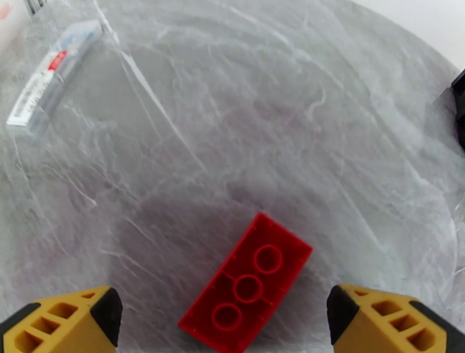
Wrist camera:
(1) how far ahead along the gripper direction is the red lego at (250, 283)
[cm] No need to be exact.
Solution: roughly 1 cm
